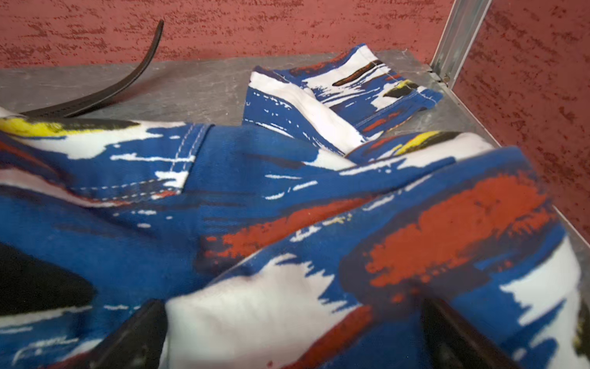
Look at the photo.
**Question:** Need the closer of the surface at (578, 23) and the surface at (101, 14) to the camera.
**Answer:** Closer: the surface at (578, 23)

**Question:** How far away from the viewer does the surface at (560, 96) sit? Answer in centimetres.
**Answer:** Its depth is about 28.0 cm.

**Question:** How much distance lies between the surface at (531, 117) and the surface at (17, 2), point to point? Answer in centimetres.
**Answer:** roughly 68.1 cm

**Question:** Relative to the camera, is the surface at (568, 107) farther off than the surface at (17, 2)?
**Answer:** No.

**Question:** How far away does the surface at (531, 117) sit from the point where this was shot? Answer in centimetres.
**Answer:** 31.5 cm from the camera.

